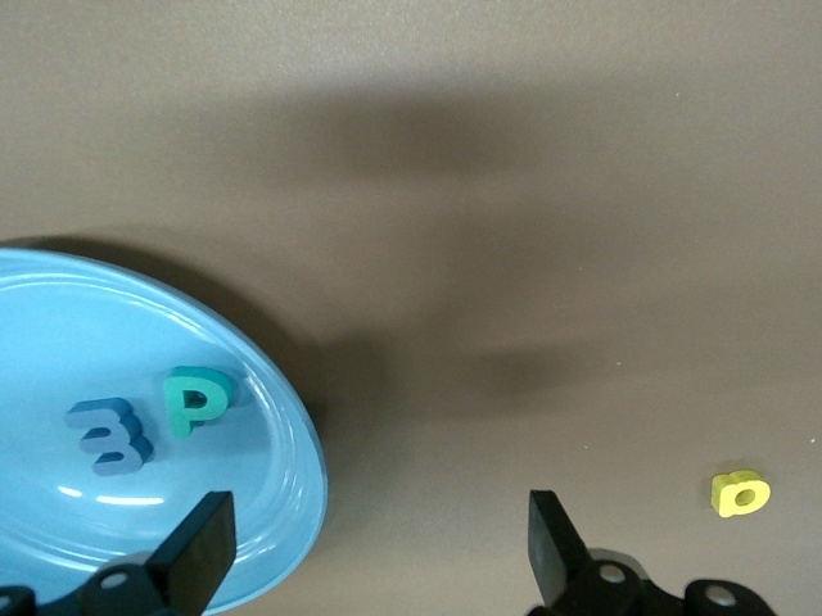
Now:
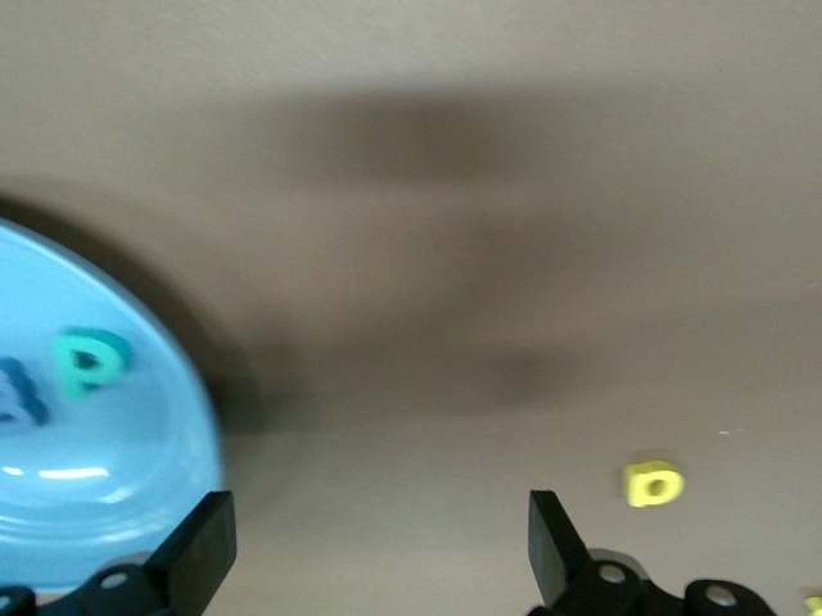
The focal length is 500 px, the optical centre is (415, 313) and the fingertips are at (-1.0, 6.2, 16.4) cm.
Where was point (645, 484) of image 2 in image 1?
[734, 495]
